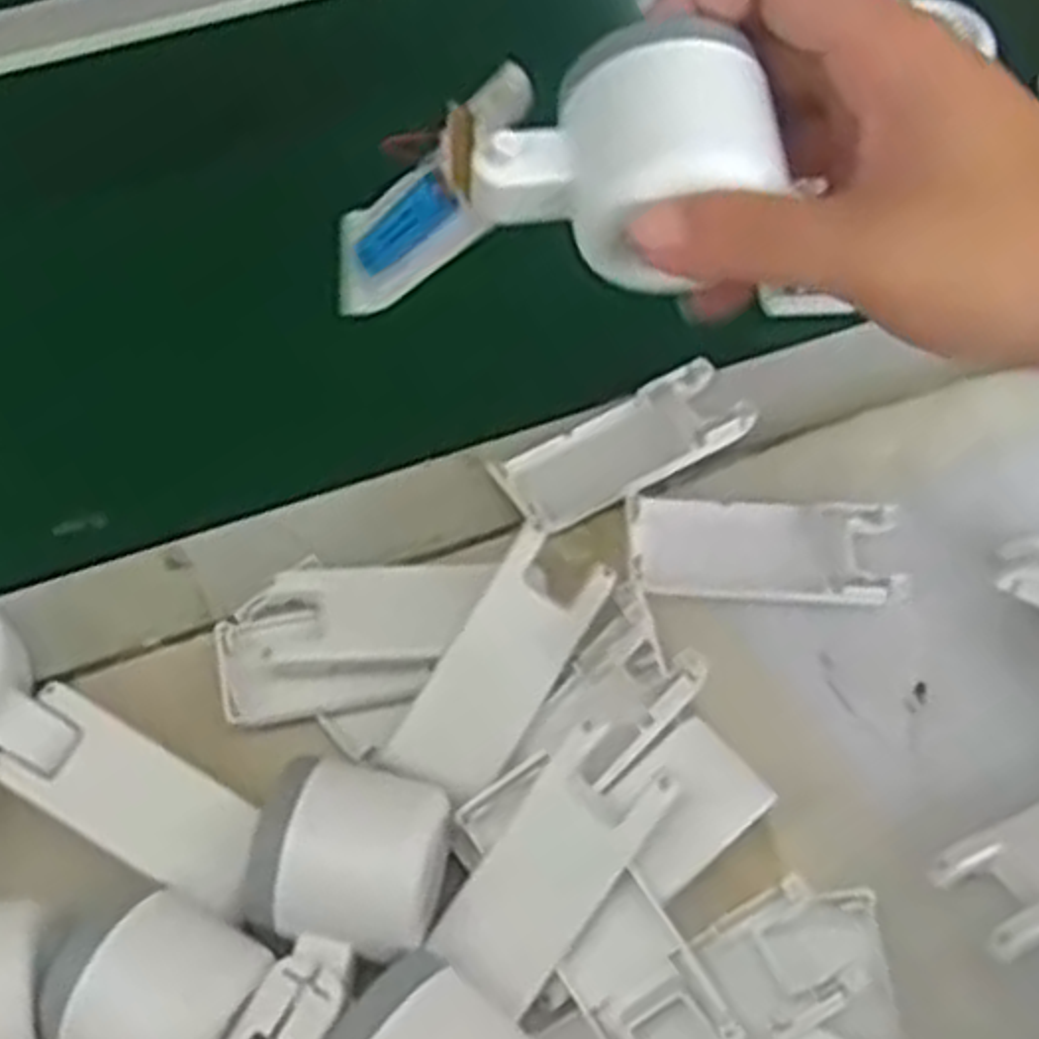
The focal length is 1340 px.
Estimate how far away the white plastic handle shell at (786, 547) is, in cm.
50.8
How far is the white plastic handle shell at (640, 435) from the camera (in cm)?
53.8
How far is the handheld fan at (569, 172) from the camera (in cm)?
40.5
